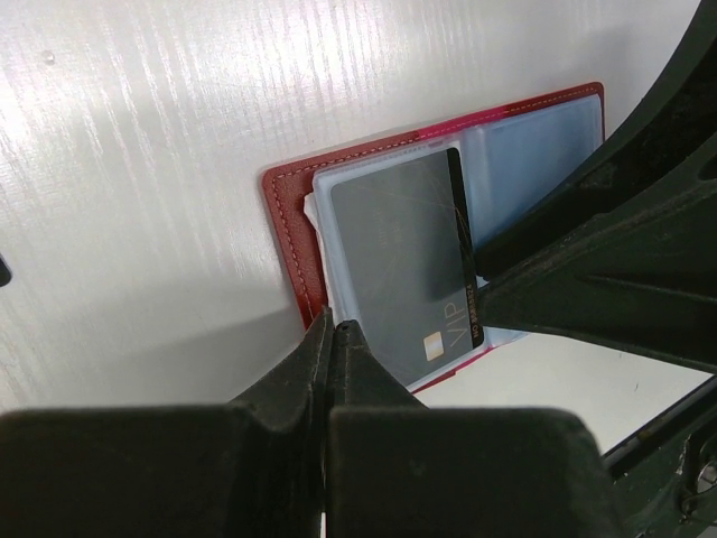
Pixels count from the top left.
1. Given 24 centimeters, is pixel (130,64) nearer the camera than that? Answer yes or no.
Yes
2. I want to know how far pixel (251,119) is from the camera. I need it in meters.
The distance from the camera to pixel (251,119) is 0.134 meters.
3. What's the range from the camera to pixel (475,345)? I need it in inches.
Relative to the camera, pixel (475,345) sits at a depth of 7.4 inches.
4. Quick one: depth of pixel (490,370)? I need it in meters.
The distance between the lens and pixel (490,370) is 0.207 meters.
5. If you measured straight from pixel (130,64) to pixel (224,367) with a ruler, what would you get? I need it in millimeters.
From pixel (130,64) to pixel (224,367) it is 95 millimeters.
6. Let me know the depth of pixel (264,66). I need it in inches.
Seen from the camera, pixel (264,66) lies at a depth of 5.2 inches.
